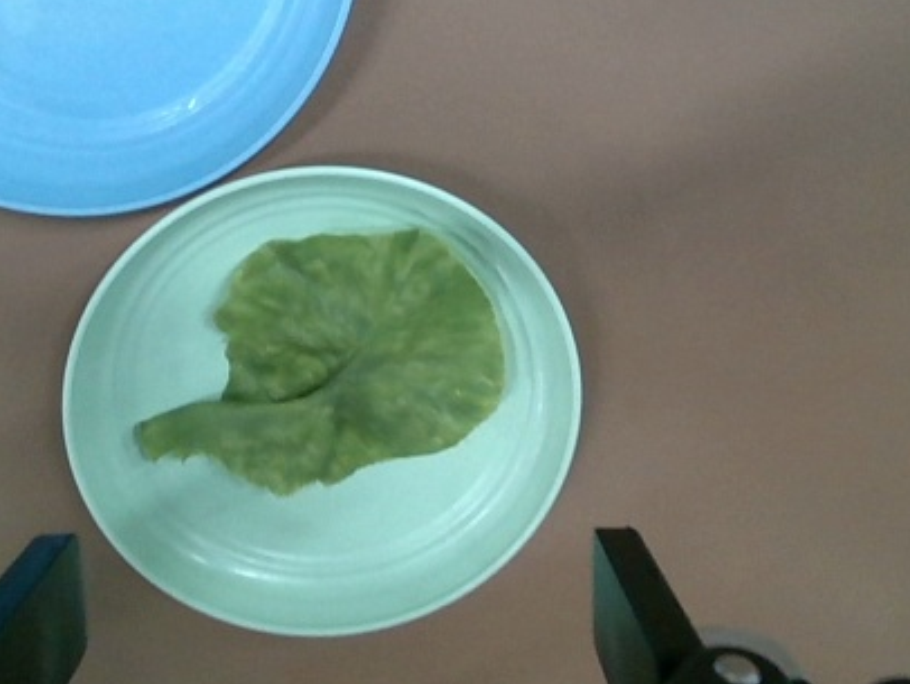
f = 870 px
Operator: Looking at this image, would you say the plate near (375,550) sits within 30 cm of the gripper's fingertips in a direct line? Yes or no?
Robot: Yes.
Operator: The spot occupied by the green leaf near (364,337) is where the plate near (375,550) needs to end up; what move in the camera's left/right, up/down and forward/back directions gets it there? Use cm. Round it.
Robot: left: 0; up: 9; back: 3
